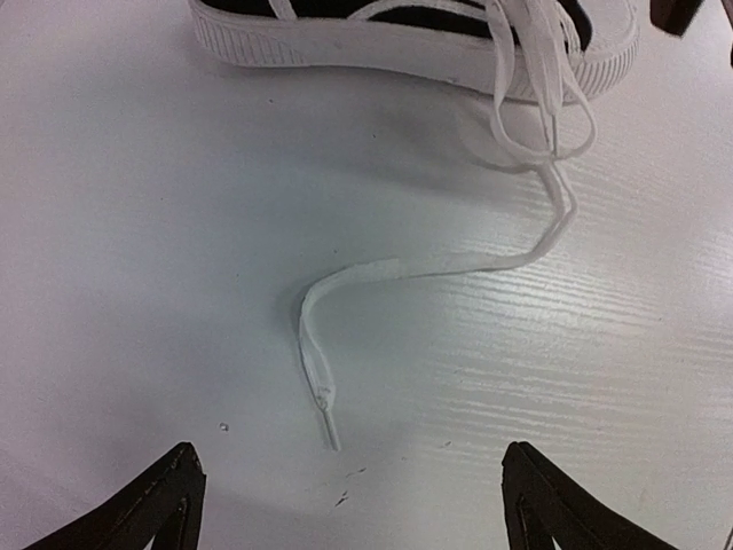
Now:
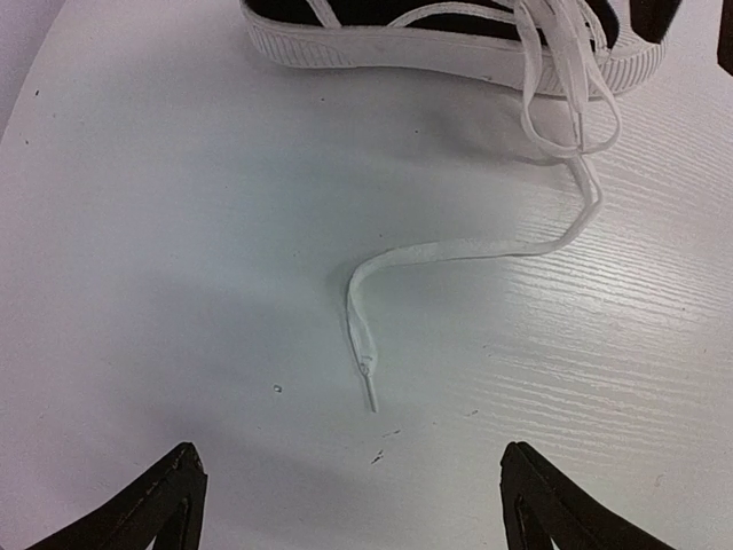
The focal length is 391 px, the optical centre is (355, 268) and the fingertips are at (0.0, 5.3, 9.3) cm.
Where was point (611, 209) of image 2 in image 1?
[583, 218]
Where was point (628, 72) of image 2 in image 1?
[600, 76]
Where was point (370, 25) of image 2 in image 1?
[328, 18]
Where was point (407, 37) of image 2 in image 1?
[368, 31]
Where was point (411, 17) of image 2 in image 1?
[375, 9]
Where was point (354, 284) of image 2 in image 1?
[307, 306]
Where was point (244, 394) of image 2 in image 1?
[188, 433]
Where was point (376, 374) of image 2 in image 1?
[335, 407]
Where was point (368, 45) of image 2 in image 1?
[324, 40]
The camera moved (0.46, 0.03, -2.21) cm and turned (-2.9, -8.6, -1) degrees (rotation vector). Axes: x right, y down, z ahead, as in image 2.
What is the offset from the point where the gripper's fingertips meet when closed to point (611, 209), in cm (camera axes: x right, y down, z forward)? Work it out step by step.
Match in image 1: (583, 218)
Lens distortion: too large to triangulate
Depth by eye ≈ 17.1 cm
Right of the camera ≈ 13.2 cm
Down from the camera ≈ -3.1 cm
Offset = (right, down, depth) - fingertips = (13.2, -3.1, 17.1) - (0.0, 5.3, 9.3) = (13.2, -8.4, 7.8) cm
Between the fingers? no
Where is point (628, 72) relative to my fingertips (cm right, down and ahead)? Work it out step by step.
Match in image 1: (600, 76)
Lens distortion: too large to triangulate
Depth by eye ≈ 15.2 cm
Right of the camera ≈ 14.3 cm
Down from the camera ≈ -10.2 cm
Offset = (right, down, depth) - fingertips = (14.3, -10.2, 15.2) - (0.0, 5.3, 9.3) = (14.3, -15.5, 5.9) cm
Between the fingers? no
